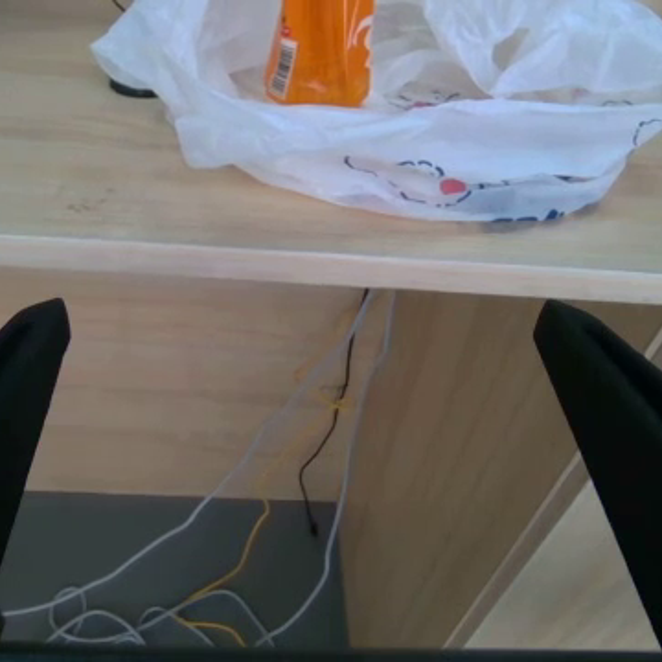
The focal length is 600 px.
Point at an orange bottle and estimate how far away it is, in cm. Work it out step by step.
Pixel: (319, 67)
Edge pixels: (272, 50), (367, 53)
Apparent span = sqrt((367 - 272)^2 + (53 - 50)^2) = 95 px
Real span ≈ 5.7 cm
Depth = focal length * real span / apparent span = 600 * 5.7 / 95 = 36.0 cm
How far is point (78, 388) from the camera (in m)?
1.017
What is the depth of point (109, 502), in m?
1.185
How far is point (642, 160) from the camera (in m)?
0.396
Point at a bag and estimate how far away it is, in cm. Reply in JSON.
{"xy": [444, 157], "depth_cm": 29.2}
